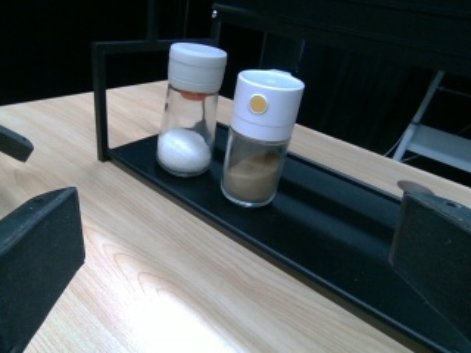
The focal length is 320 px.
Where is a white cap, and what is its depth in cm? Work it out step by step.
Location: (197, 61)
Edges: (169, 64), (223, 72)
Apparent size = sqrt((223 - 169)**2 + (72 - 64)**2) = 55 px
Physical size ~ 5.3 cm
Distance from the camera = focal length * physical size / apparent size = 320 * 5.3 / 55 = 30.8 cm
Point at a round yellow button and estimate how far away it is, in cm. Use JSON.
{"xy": [258, 105], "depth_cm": 26.9}
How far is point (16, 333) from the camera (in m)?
0.062
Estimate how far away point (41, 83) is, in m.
0.923
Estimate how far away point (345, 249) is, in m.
0.298
